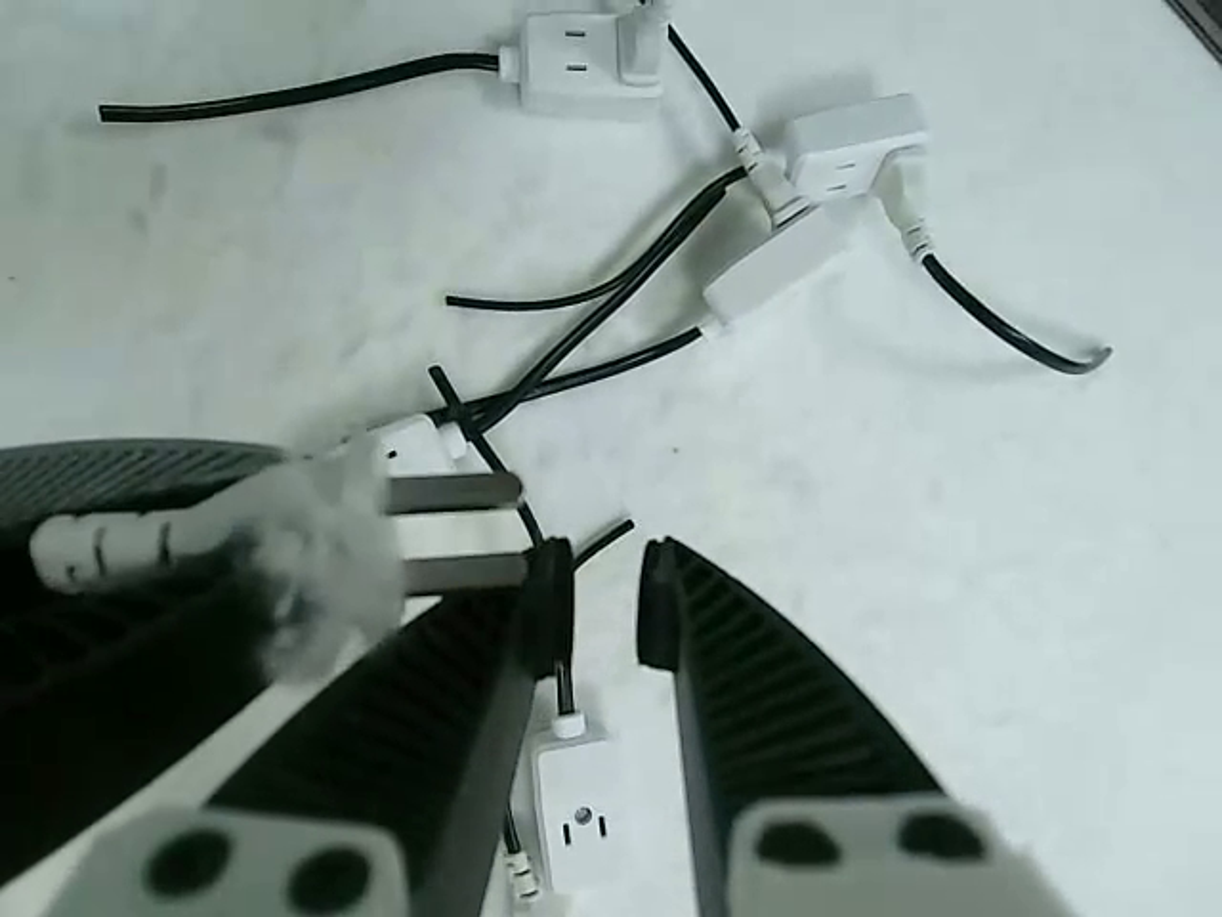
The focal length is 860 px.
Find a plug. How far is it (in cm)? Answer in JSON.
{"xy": [579, 801], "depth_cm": 28.1}
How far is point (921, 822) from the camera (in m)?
0.076
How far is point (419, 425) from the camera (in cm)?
29.5
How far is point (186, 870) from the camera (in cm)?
7.0
